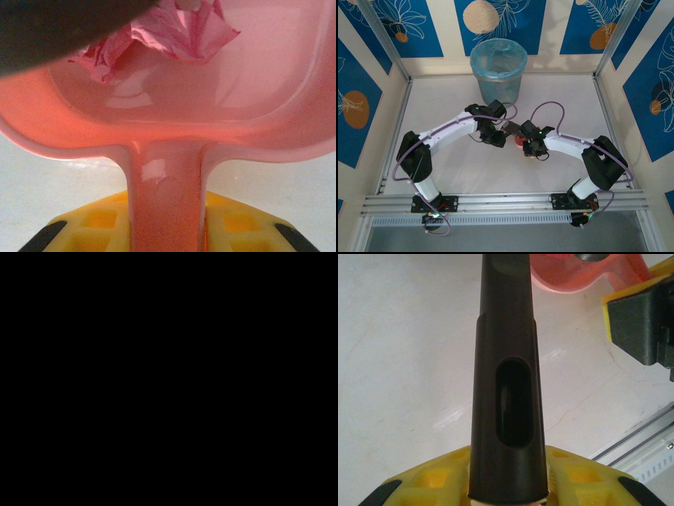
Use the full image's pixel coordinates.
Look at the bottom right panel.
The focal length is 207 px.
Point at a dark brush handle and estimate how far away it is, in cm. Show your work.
Location: (506, 358)
Endpoints: (473, 380), (539, 380)
Apparent span = 539 - 473 = 66 px
True span ≈ 2.3 cm
Distance = focal length * true span / apparent span = 207 * 2.3 / 66 = 7.2 cm
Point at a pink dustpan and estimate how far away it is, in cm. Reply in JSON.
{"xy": [574, 275], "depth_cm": 16.2}
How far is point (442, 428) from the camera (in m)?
0.20
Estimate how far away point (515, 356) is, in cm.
7.1
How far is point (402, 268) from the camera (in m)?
0.15
